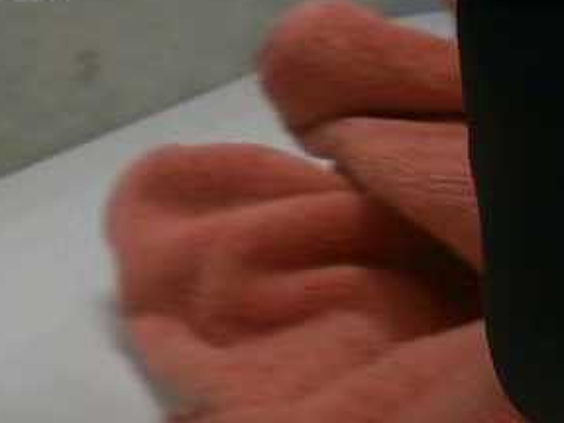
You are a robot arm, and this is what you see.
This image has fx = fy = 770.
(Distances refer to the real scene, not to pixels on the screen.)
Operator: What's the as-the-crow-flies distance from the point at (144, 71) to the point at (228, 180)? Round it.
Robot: 55 cm.
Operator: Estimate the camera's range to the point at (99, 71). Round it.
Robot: 77 cm.
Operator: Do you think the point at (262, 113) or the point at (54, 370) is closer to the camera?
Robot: The point at (54, 370).
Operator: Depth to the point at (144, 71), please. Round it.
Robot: 80 cm.
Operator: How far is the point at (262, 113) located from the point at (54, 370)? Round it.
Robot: 41 cm.
